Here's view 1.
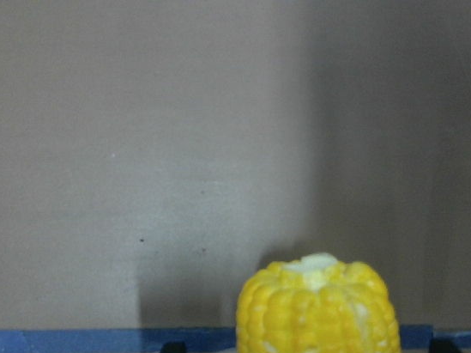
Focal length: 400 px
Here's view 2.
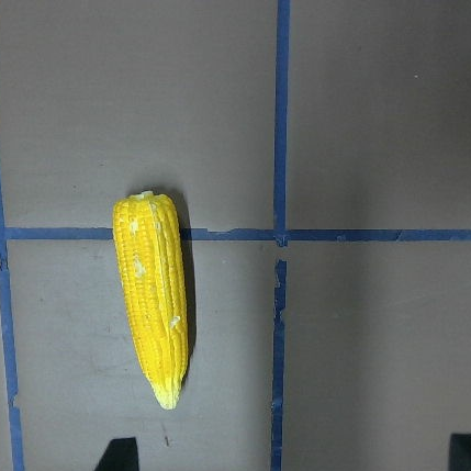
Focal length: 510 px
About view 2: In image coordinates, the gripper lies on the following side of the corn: right.
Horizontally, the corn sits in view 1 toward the right.
